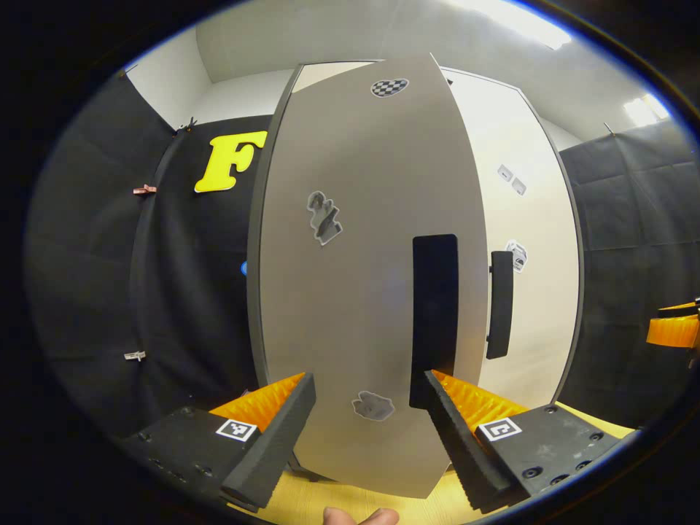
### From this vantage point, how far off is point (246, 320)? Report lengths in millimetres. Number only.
702

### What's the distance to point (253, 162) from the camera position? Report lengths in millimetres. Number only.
751

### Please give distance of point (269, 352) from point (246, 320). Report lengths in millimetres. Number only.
528

